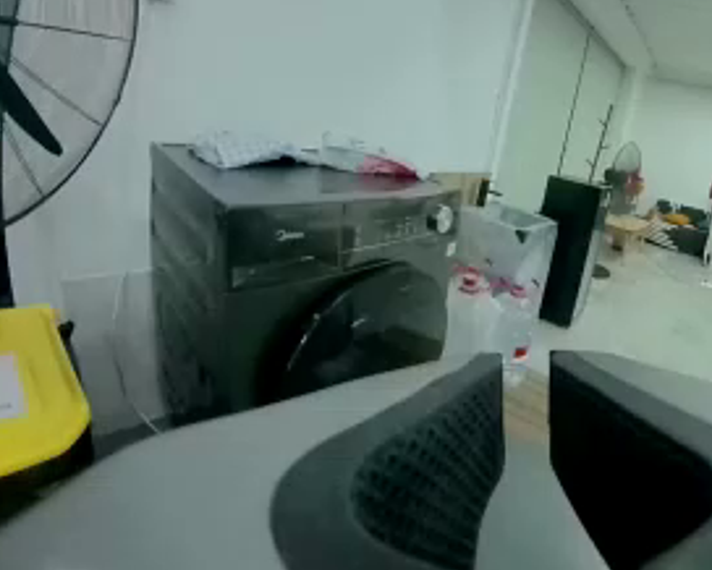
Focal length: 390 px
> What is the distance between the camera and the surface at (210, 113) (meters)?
~1.20 meters
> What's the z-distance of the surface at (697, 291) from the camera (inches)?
~119 inches
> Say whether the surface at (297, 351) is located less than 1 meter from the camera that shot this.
Yes
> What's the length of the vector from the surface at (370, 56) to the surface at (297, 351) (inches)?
~48 inches
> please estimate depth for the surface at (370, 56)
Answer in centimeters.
~143 centimeters
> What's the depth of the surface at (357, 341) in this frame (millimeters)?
~843 millimeters
